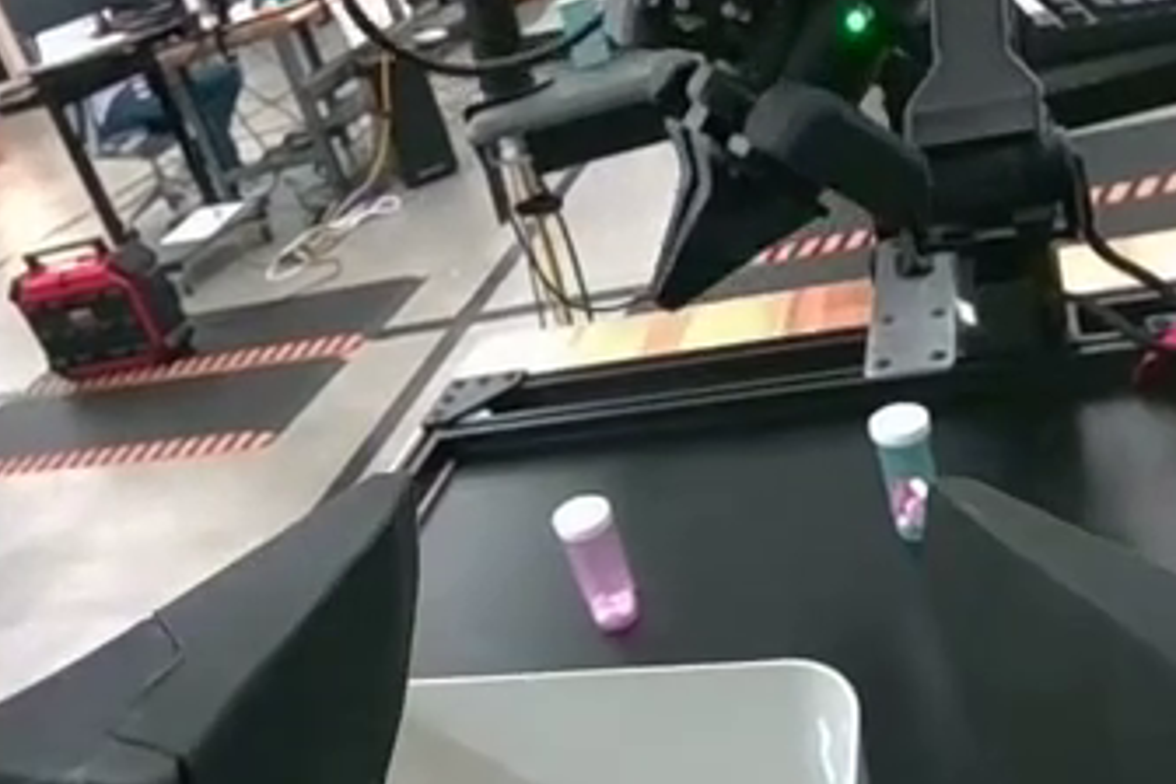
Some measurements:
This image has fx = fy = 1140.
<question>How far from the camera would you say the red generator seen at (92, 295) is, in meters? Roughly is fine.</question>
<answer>3.5 metres</answer>
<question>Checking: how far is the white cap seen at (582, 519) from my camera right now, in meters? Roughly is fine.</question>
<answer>0.5 metres</answer>
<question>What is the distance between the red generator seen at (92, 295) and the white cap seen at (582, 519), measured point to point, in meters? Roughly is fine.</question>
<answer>3.4 metres</answer>
